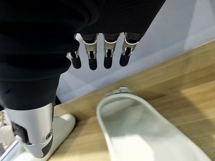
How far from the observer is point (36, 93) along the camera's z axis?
65mm

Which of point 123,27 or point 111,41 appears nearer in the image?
point 123,27

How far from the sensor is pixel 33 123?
0.076 meters

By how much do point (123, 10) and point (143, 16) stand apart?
1.5 centimetres

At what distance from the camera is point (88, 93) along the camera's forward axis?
330mm

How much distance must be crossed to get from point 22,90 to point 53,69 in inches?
0.88

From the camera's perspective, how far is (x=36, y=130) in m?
0.080

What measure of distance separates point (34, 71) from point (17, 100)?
0.98 inches

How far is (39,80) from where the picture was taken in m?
0.062

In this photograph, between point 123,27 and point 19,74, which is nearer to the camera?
point 19,74

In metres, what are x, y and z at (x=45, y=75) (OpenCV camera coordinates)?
(-0.032, -0.006, 0.059)

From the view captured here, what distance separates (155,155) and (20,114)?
146mm

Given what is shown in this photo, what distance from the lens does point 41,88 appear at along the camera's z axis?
0.215 feet

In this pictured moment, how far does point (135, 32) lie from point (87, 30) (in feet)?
0.123

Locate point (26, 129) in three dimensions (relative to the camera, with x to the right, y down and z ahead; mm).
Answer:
(-55, 32, 77)

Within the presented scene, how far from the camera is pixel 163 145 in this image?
0.437 ft

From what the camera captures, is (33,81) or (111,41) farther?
(111,41)

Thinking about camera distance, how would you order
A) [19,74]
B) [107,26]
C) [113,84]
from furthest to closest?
[113,84] → [107,26] → [19,74]

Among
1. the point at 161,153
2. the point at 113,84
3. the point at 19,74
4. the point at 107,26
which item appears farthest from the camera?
the point at 113,84

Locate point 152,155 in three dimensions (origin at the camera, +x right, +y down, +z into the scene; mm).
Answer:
(61, 85, 130)

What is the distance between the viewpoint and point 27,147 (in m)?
0.093

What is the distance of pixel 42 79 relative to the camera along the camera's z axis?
6.3 centimetres
